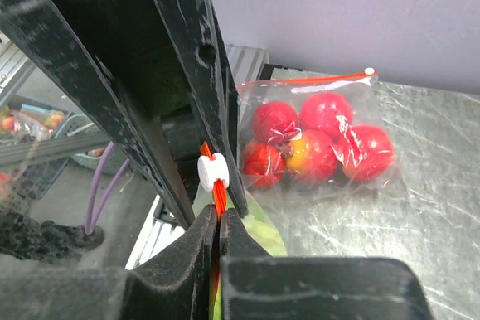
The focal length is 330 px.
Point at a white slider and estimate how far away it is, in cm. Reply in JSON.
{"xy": [212, 169], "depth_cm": 14.8}
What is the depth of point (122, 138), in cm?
14.1
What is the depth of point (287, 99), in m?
0.533
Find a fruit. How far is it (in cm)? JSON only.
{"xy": [274, 119], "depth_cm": 47.2}
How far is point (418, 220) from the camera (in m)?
0.455
